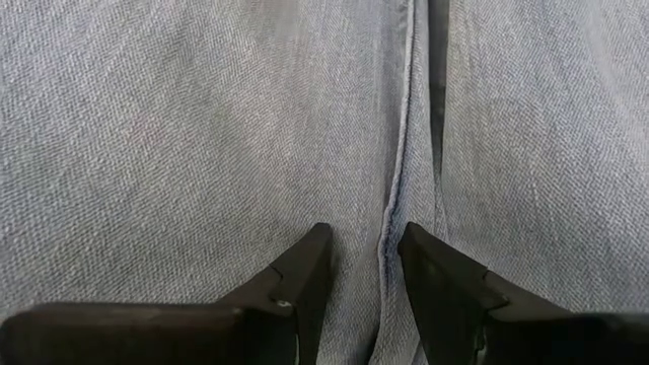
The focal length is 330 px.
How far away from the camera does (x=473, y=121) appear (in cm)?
11.0

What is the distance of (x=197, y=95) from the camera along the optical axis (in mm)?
110

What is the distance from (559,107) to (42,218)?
0.159 meters

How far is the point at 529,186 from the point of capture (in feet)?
0.328

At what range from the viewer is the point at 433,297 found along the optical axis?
0.259ft

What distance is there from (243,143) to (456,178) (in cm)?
7.3

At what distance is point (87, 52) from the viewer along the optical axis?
0.106 meters

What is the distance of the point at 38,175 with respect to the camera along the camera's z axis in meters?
0.095

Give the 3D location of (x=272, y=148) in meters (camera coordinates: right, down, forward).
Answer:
(-0.019, -0.013, 0.113)

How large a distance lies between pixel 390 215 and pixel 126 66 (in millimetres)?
99

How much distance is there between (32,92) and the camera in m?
0.100

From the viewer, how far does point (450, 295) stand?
7.0cm

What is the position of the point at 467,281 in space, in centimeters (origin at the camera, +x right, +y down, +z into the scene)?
(2.9, 2.0, 6.7)

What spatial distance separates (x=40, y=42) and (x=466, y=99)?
14.1 centimetres

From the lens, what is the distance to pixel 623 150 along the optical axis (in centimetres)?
9.7

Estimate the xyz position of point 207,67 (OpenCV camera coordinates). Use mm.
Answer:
(-42, -41, 113)

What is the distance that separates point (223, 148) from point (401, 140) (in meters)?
0.060

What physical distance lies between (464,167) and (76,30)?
13.6cm
